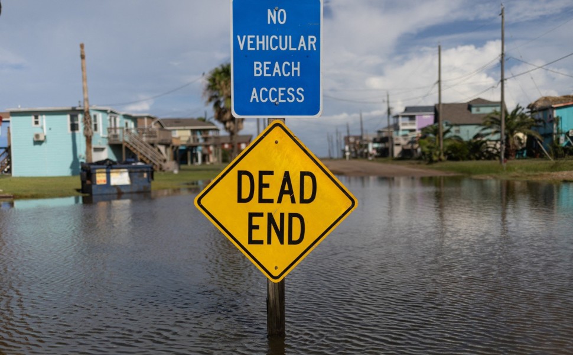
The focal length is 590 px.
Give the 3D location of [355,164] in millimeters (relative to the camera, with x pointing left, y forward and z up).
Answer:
(-7450, 63094, 1427)

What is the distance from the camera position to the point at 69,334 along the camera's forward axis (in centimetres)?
496

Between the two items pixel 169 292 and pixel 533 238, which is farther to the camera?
pixel 533 238

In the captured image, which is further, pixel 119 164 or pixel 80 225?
pixel 119 164

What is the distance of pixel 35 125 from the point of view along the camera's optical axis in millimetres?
43344

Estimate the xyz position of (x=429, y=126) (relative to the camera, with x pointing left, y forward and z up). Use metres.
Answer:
(-13.70, 56.22, 4.83)

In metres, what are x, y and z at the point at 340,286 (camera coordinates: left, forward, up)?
(-0.61, 6.59, -1.22)

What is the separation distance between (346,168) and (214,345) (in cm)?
4526

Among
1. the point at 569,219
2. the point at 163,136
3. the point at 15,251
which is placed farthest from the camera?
the point at 163,136

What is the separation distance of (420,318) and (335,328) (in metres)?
0.81

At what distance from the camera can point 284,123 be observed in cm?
445

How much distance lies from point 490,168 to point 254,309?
3295 cm

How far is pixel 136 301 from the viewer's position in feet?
19.9

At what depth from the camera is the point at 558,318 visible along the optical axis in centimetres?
518

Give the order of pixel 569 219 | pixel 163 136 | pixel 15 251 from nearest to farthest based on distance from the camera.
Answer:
1. pixel 15 251
2. pixel 569 219
3. pixel 163 136

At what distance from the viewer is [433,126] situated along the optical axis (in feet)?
185

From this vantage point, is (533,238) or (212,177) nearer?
(533,238)

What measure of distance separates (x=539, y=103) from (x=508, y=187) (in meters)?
41.1

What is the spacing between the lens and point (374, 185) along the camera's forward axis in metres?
26.8

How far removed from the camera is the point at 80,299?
616cm

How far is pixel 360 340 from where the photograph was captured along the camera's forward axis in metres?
4.71

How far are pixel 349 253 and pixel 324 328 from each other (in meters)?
3.71

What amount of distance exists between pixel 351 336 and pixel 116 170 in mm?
20790
